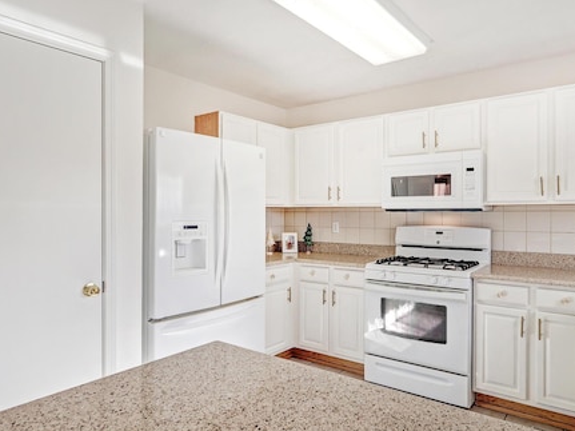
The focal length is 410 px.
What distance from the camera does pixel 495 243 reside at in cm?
320

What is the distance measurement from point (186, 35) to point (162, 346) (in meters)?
1.92

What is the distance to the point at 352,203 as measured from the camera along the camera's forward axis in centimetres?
364

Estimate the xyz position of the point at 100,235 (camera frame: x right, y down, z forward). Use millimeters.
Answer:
(-925, 101, 2103)

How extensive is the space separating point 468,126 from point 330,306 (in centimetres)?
181

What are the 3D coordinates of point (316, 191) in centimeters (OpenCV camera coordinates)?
(28, -22, 386)

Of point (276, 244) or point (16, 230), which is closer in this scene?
point (16, 230)

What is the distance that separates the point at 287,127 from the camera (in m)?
4.60

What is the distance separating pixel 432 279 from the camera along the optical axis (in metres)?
2.83

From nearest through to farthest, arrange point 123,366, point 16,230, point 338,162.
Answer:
1. point 16,230
2. point 123,366
3. point 338,162

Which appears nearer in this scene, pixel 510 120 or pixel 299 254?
pixel 510 120

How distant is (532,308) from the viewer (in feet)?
8.32

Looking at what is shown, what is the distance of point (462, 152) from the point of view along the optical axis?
2.98 m

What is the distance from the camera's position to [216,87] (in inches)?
148

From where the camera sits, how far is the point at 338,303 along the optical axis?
3.44m

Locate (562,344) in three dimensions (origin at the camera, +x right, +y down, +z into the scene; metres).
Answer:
(1.68, 0.79, 2.44)

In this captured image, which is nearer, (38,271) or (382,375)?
(38,271)

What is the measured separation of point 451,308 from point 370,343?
71 centimetres

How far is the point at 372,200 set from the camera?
3505 mm

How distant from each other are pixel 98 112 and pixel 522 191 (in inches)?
106

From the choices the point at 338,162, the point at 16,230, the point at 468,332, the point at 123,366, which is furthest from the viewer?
the point at 338,162

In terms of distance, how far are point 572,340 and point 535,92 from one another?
164 centimetres

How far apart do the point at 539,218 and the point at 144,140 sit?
2.82m
